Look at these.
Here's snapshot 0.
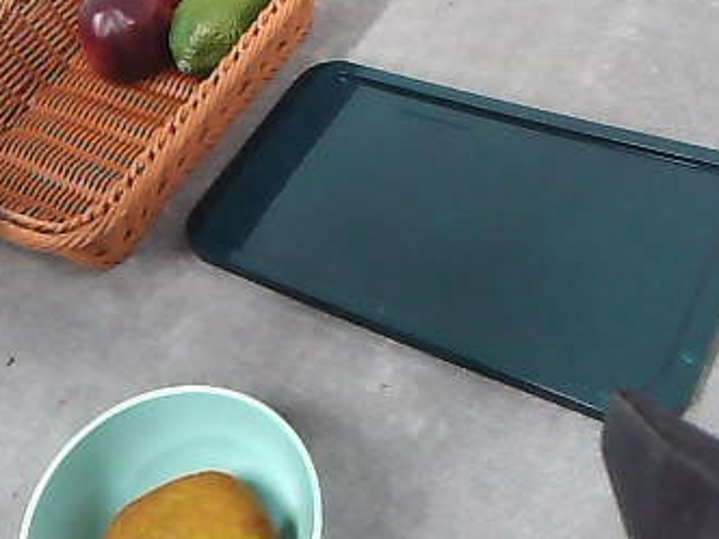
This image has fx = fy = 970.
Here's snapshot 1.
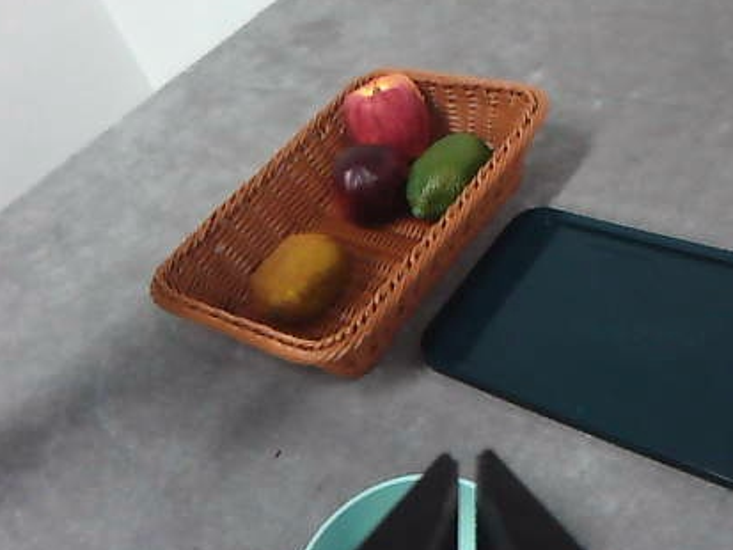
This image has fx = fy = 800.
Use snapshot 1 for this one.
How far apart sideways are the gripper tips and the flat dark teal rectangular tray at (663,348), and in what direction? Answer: About 125 mm to the right.
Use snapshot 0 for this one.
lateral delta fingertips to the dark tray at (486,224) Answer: Probably 124 mm to the right.
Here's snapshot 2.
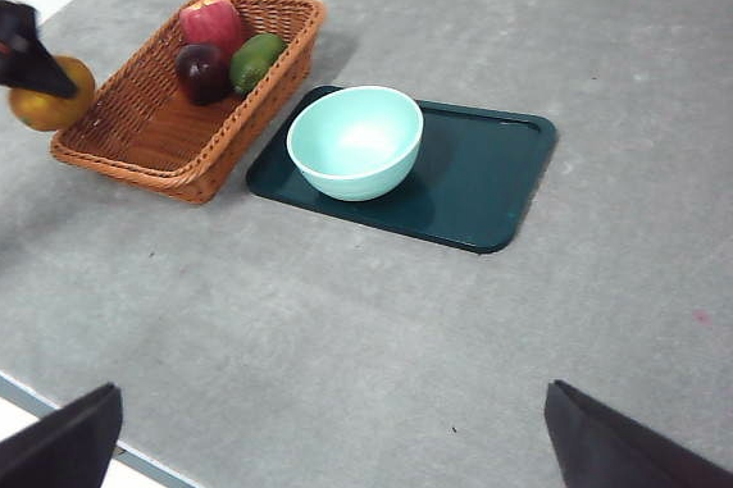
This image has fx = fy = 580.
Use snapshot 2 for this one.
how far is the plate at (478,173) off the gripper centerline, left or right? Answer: Should be 131 mm to the right.
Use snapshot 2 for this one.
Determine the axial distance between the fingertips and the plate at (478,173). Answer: Around 412 mm to go.
